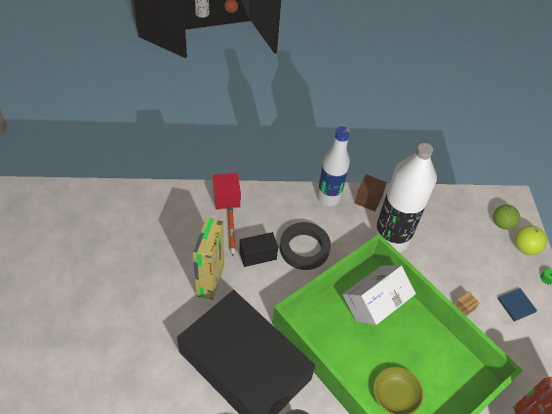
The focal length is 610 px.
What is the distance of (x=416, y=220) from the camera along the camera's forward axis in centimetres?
132.1

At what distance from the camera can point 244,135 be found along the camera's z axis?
2.58 meters

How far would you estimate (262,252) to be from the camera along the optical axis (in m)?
1.34

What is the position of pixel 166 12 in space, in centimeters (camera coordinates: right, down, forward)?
(-48.6, -86.4, 269.9)

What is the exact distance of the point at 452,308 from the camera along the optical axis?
49.08 inches

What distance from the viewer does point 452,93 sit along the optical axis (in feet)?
9.28

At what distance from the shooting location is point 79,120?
2571mm

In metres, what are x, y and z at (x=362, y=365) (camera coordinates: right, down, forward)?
(0.176, 0.323, 1.236)

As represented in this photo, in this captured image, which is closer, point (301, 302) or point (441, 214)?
point (301, 302)

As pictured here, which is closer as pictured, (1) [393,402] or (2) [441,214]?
(1) [393,402]

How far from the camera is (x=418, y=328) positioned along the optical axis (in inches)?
50.93

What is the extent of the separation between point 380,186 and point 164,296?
0.57m

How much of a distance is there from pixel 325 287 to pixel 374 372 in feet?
0.68

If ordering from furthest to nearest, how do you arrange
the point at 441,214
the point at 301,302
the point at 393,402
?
1. the point at 441,214
2. the point at 301,302
3. the point at 393,402

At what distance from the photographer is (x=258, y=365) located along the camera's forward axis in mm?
1148

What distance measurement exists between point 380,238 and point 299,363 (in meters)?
0.35

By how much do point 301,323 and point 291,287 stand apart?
0.296ft

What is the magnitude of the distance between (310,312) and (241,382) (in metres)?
0.24

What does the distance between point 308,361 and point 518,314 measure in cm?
50.0

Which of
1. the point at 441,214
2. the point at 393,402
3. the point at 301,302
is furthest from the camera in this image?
the point at 441,214

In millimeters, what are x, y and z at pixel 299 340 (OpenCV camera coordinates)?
(47, 263, 1200)

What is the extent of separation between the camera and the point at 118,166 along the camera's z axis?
2435 mm
